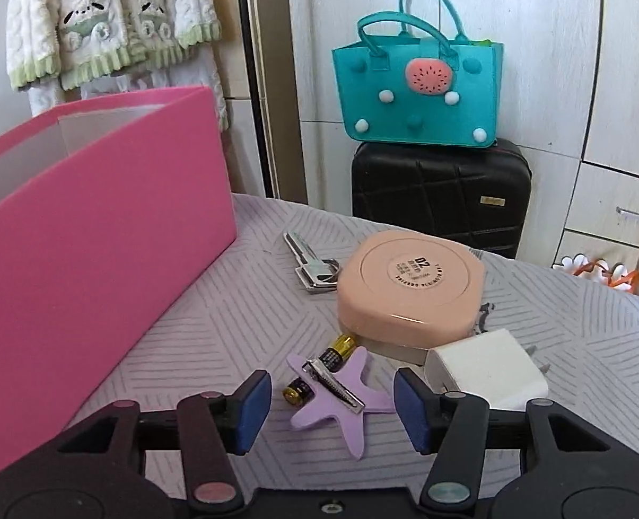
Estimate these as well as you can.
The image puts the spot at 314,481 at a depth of 5.5 inches.
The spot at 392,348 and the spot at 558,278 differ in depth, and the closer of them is the spot at 392,348.
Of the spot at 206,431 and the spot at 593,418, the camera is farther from the spot at 593,418.
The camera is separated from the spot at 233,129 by 49.6 inches.
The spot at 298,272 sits 9.4 inches from the camera.
